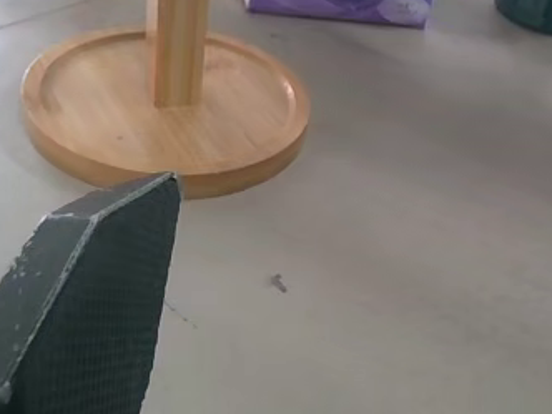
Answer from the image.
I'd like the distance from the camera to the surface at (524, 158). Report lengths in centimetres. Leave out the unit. 30.8
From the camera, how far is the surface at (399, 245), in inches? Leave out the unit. 9.8
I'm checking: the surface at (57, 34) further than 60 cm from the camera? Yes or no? no
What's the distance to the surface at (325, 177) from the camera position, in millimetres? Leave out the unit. 277
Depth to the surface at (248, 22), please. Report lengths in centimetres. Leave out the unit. 38.4
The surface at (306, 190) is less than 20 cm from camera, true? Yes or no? no
